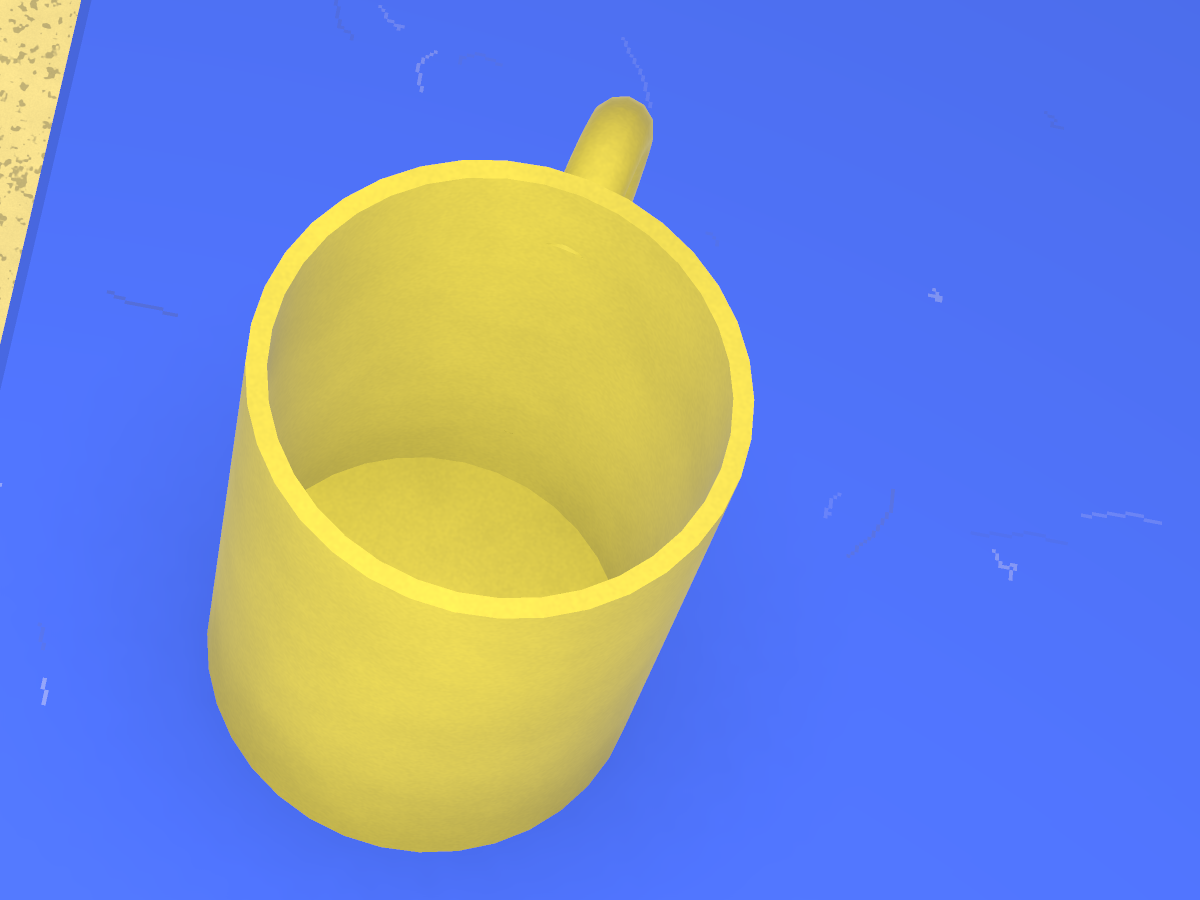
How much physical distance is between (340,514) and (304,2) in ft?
0.339

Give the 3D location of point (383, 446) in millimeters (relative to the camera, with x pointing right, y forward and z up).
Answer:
(-36, 553, 1)

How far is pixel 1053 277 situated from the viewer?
1.968 ft

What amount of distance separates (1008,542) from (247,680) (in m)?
0.142

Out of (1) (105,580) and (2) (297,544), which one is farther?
(1) (105,580)

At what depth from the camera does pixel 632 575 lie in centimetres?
45.3

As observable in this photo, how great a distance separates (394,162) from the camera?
1.930 feet

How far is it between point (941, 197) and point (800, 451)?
6.0cm

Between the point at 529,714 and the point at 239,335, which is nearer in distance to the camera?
the point at 529,714

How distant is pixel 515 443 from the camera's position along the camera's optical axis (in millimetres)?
549

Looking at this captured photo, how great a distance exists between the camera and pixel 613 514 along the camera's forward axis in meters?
0.542

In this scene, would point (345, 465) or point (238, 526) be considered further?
point (345, 465)

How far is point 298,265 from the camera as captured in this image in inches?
18.31

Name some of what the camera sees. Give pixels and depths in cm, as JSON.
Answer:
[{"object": "mug", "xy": [476, 463], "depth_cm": 56.0}]

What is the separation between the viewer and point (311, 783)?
0.520m

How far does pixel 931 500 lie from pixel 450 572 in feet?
0.285

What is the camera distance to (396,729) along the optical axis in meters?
0.488

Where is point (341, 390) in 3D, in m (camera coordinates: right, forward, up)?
(-0.041, 0.525, 0.009)
